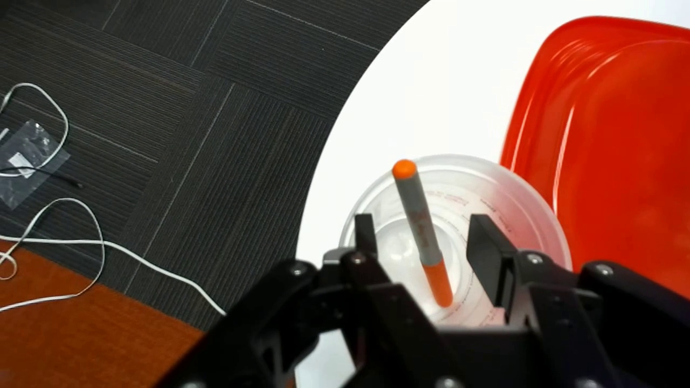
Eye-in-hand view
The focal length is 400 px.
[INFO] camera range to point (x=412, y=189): 14 cm.
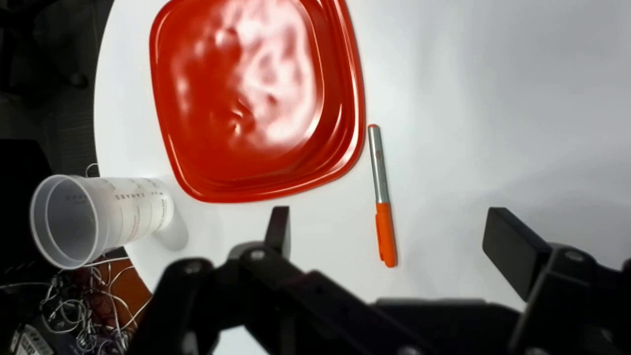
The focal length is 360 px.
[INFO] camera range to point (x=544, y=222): 30 cm.
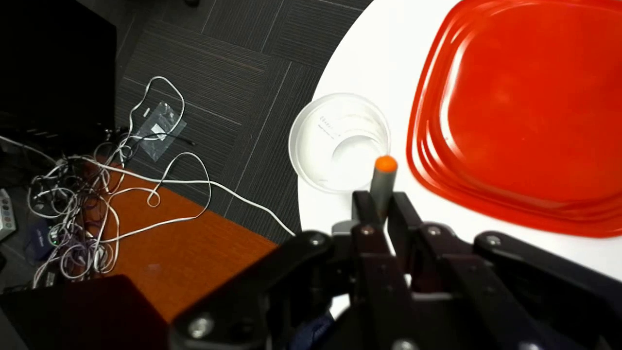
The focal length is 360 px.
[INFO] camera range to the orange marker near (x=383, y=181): 16 cm.
